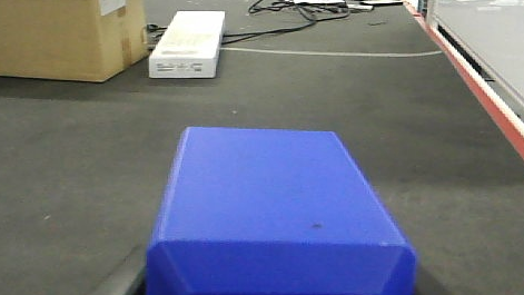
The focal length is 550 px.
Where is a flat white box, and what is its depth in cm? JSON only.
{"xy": [188, 43], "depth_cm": 128.0}
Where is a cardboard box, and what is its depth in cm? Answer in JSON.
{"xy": [18, 16], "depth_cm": 110.8}
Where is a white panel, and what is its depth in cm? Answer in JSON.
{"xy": [508, 22], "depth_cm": 107.8}
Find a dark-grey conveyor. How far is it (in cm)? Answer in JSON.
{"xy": [29, 168], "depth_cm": 76.5}
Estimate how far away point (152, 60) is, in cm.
117.3
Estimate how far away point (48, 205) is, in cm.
67.0
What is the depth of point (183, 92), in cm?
109.2
